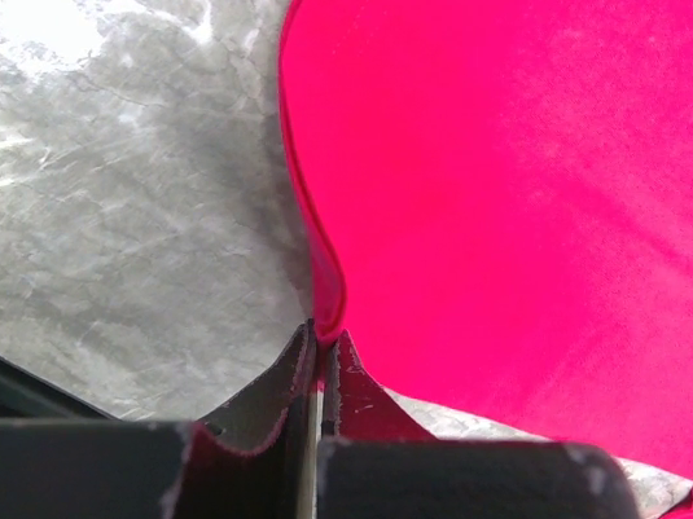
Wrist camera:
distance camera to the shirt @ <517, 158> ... 17.3 cm
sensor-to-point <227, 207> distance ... 15.7 cm
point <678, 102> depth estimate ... 17.8 cm
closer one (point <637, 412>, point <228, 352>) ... point <228, 352>
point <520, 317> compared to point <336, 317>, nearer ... point <336, 317>
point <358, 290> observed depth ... 18.4 cm
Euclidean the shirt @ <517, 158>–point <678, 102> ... 6.2 cm
